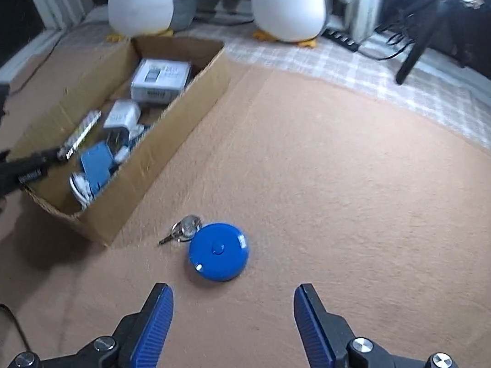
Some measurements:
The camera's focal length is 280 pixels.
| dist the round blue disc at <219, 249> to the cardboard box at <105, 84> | 29.1 centimetres |
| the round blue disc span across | 5.0 centimetres |
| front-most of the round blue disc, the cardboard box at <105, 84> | the round blue disc |
